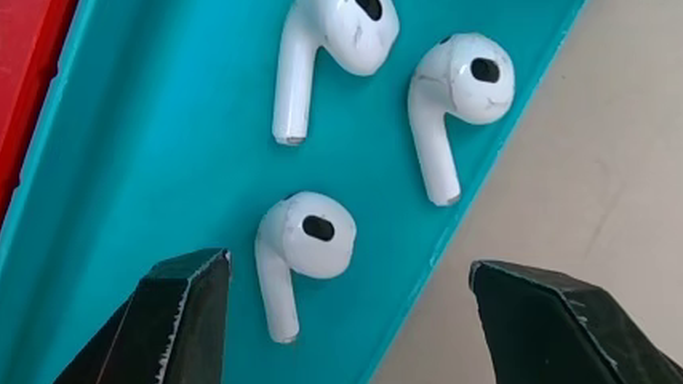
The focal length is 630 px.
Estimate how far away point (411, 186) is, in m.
0.128
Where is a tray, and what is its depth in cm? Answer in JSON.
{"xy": [155, 160], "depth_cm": 12.0}
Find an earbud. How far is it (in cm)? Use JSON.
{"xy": [463, 79], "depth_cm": 10.8}
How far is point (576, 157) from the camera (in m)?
0.132
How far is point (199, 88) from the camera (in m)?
0.117
